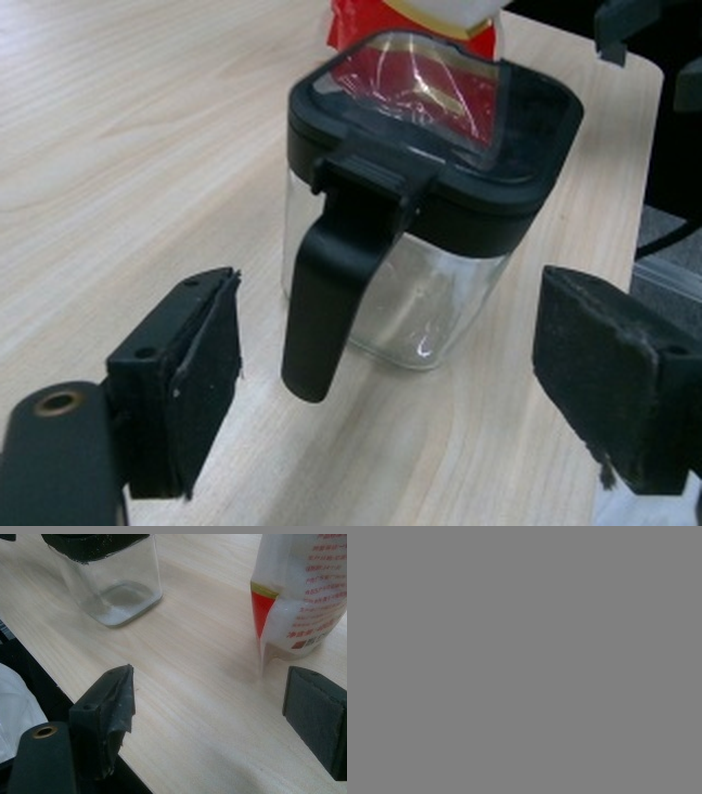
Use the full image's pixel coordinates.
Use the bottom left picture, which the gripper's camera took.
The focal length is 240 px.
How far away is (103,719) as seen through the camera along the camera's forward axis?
69 millimetres

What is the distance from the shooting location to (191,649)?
0.20 metres

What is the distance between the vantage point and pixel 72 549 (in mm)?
163

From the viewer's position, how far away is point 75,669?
0.20m

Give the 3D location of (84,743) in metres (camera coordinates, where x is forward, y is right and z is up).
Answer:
(0.067, -0.024, -0.022)

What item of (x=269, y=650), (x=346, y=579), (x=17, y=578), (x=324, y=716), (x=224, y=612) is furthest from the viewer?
(x=17, y=578)

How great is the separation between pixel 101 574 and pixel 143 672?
0.08m

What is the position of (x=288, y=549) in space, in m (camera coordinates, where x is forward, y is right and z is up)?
(0.112, 0.056, 0.056)

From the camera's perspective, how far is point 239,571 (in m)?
0.27

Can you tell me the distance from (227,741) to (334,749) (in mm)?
86

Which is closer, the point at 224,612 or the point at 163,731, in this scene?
the point at 163,731

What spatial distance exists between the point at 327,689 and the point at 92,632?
0.662 ft

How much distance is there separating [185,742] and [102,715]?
0.306 feet

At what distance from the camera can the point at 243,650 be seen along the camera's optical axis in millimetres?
194

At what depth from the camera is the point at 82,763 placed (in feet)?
0.22

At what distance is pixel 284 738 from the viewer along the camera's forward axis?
0.14 meters

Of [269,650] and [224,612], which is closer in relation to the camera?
[269,650]
